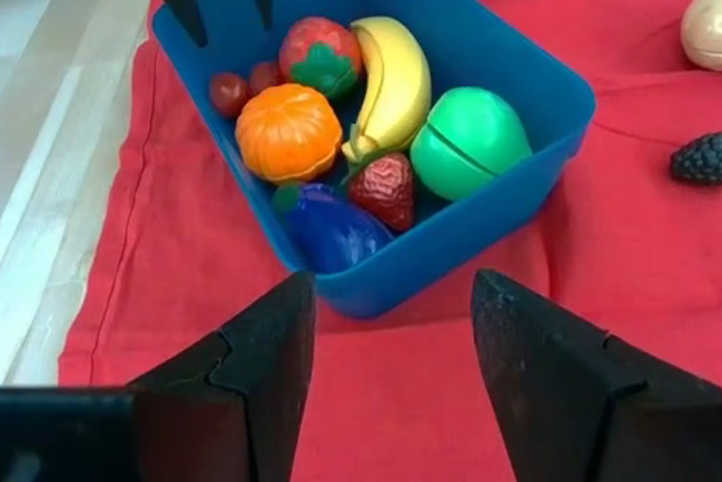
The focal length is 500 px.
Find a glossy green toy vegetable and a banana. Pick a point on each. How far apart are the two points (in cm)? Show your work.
Glossy green toy vegetable: at (472, 142), depth ≈ 20.1 cm
Banana: at (394, 113), depth ≈ 23.8 cm
Offset across the image ≈ 3.4 cm
Depth offset = 23.8 - 20.1 = 3.7 cm
Straight-line distance = sqrt(offset across the image^2 + depth offset^2) = sqrt(3.4^2 + 3.7^2) = 5.0 cm
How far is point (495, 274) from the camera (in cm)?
10.2
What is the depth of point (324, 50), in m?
0.26
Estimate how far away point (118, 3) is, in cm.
38.7
